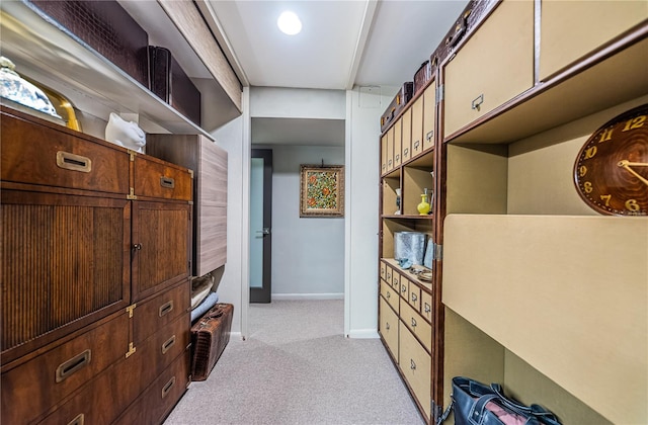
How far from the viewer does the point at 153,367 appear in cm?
141

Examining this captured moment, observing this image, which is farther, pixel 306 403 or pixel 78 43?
pixel 306 403

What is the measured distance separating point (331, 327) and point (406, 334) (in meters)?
1.21

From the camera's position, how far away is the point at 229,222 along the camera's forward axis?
8.32 ft

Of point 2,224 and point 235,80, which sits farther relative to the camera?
point 235,80

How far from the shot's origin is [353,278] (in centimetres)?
260

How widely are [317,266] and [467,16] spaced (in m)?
3.24

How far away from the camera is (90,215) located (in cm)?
104

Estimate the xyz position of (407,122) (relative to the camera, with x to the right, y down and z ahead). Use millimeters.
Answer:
(598, -642, 1857)

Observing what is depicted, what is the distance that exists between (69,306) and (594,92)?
190 centimetres

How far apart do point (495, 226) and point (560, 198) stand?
1.07 ft

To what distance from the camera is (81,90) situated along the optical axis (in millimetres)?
1371

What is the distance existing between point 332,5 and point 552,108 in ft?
4.33

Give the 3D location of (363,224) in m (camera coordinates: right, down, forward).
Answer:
(0.40, 0.12, 2.61)

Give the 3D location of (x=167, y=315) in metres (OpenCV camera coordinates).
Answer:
(-0.94, 0.62, 1.56)

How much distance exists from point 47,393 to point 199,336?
1.05 meters

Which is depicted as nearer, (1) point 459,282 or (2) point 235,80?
(1) point 459,282

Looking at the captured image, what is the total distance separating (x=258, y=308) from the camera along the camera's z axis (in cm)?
342

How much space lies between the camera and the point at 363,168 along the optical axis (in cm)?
260

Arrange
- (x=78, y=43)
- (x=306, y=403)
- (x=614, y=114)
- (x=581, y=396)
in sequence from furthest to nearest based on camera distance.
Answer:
(x=306, y=403)
(x=78, y=43)
(x=614, y=114)
(x=581, y=396)

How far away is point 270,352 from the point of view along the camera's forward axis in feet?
7.52

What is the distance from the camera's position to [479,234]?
3.57 ft

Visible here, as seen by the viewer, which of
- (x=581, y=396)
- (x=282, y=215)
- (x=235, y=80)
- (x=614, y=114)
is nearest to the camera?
(x=581, y=396)
